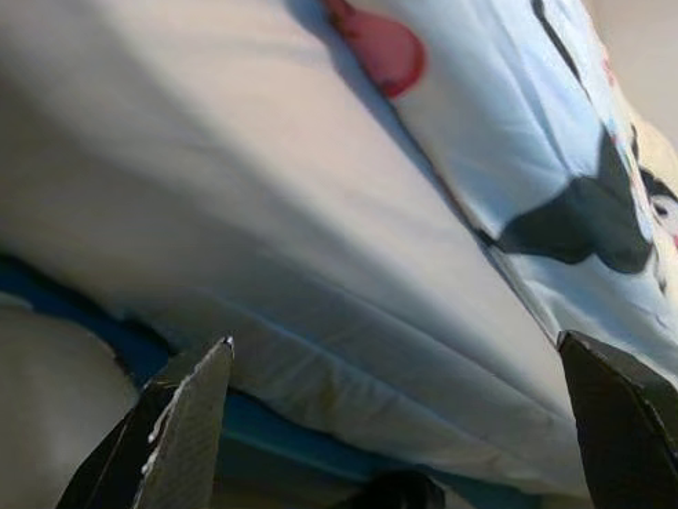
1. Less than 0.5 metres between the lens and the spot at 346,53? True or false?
true
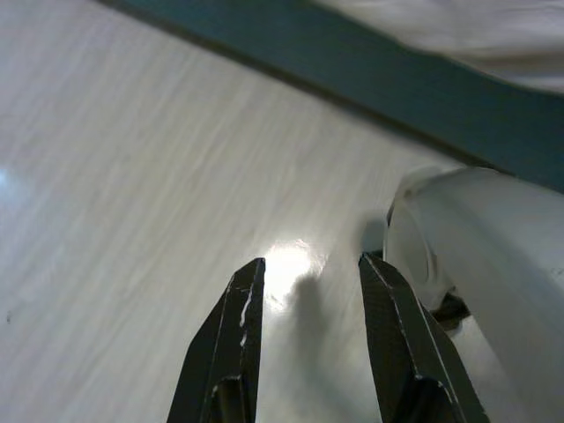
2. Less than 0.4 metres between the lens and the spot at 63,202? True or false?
false
